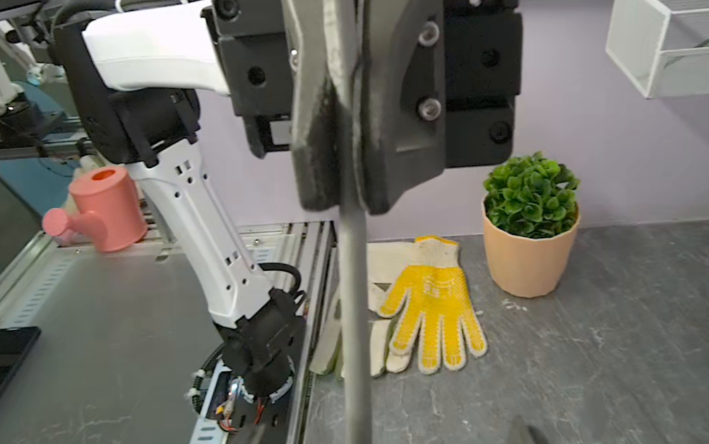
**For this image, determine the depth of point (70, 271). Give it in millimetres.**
893 millimetres

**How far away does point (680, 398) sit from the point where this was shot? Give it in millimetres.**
564 millimetres

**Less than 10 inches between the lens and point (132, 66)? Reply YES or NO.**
NO

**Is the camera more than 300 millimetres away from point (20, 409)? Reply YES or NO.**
YES

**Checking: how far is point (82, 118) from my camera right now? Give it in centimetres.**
43.2 centimetres

